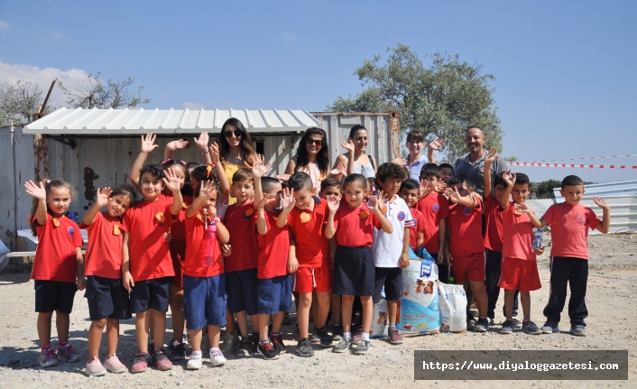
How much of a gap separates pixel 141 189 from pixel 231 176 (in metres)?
0.80

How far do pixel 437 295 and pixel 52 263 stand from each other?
3.29 meters

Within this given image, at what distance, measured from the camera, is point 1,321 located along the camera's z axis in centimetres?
563

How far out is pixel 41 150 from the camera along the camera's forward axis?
8562 mm

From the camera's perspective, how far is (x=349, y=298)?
4320 millimetres

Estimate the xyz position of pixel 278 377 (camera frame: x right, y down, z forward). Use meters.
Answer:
(-0.29, 1.33, 3.71)

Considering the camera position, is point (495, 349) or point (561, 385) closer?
point (561, 385)

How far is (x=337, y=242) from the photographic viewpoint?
4.36m

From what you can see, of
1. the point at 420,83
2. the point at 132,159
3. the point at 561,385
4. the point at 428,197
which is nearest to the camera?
the point at 561,385

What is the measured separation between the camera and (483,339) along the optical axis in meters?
4.56

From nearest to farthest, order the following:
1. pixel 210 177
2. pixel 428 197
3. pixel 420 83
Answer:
pixel 210 177, pixel 428 197, pixel 420 83

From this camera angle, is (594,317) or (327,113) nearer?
(594,317)

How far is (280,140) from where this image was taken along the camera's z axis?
29.0 ft

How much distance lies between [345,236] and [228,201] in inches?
41.0

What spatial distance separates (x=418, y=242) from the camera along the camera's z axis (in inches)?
194

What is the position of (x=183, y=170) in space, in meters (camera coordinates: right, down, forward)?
(-1.10, -0.20, 4.17)

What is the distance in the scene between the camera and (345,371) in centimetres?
382

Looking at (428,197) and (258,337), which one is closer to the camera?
(258,337)

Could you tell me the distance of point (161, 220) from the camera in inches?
156

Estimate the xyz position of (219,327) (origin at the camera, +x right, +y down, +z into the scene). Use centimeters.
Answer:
(-78, 104, 402)

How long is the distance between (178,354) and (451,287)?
251cm

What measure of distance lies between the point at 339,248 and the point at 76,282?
2.18 metres

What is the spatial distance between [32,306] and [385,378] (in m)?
4.88
